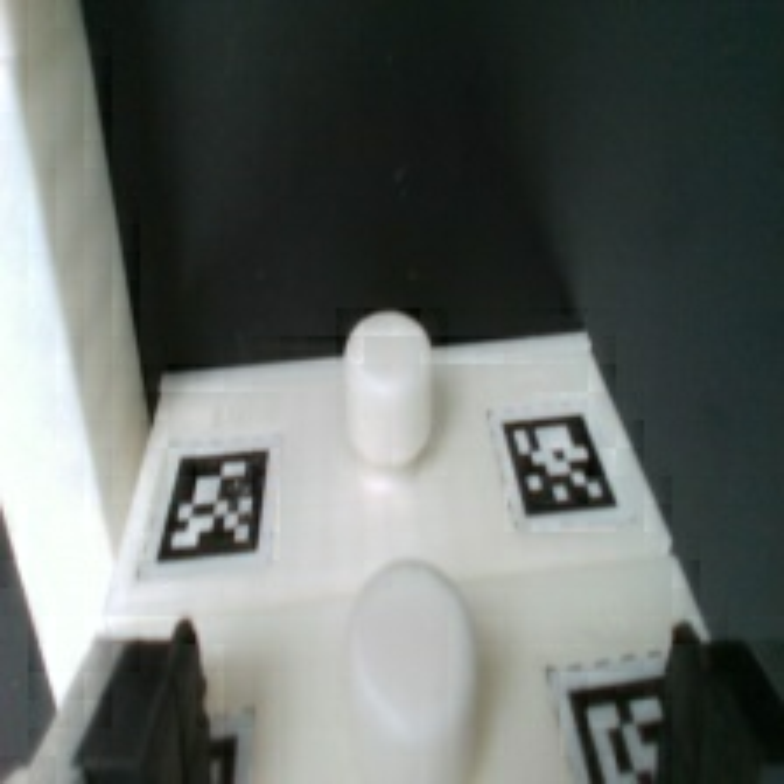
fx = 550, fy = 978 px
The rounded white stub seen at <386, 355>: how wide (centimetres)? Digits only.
1.7

